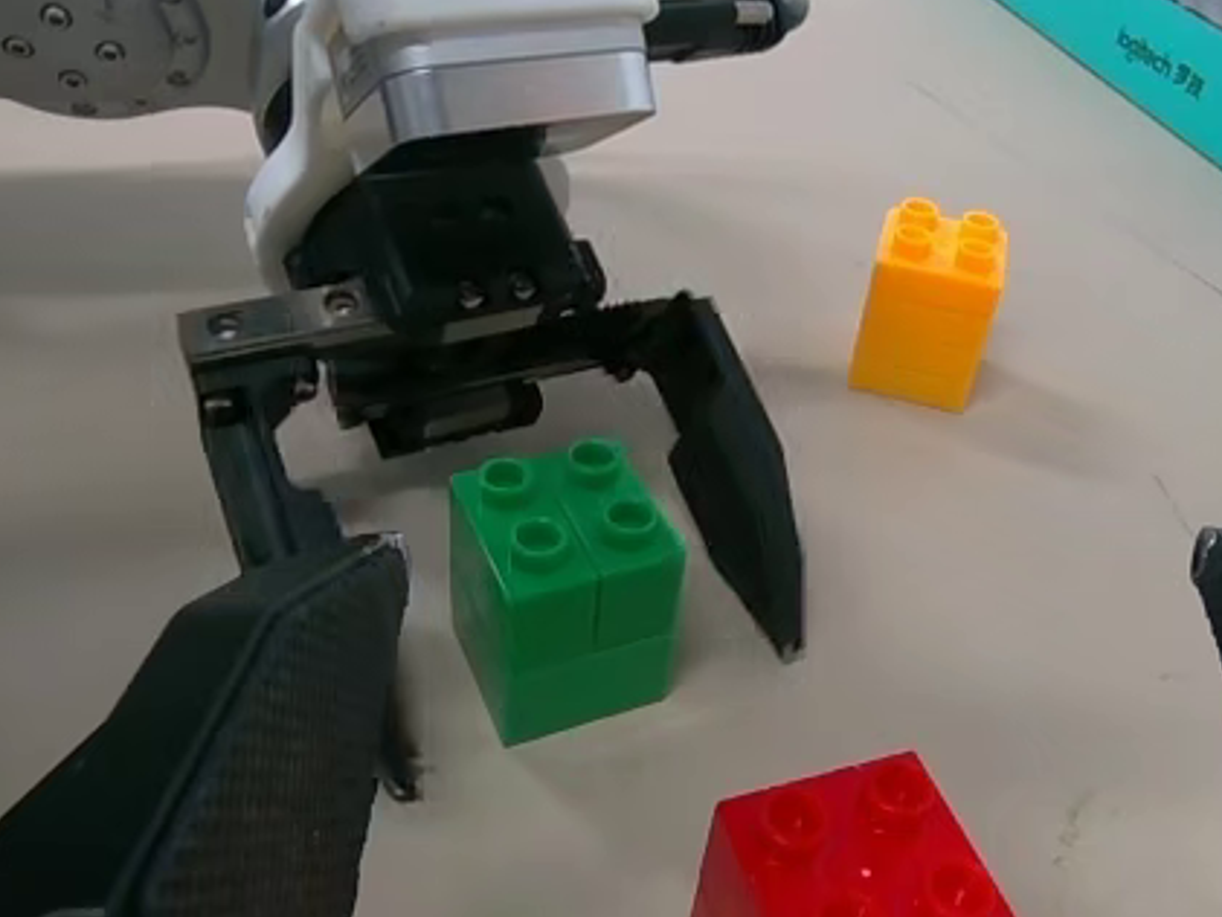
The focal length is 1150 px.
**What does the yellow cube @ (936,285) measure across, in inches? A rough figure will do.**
1 in.

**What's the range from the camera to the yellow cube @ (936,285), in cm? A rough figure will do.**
26 cm.

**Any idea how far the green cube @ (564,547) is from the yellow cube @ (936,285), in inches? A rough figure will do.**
5 in.

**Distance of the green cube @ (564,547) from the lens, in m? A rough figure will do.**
0.18 m.

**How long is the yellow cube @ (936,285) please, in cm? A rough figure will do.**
4 cm.

